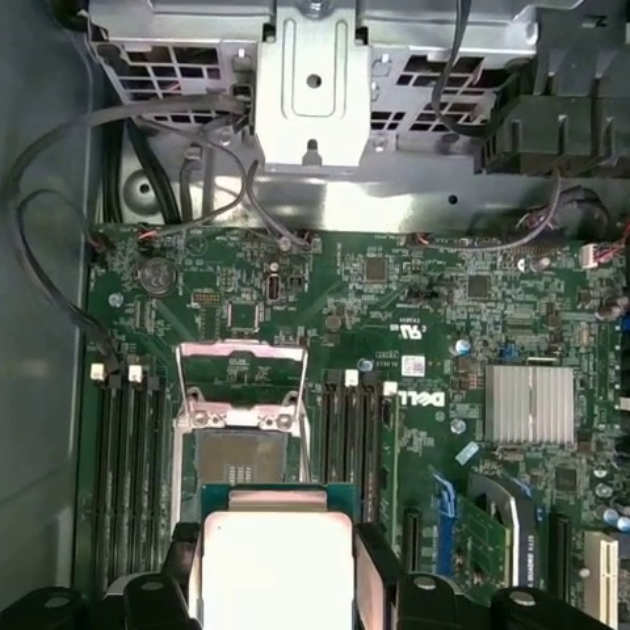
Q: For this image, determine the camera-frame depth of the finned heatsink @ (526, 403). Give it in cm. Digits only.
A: 27.6
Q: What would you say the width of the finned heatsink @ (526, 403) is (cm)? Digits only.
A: 4.5
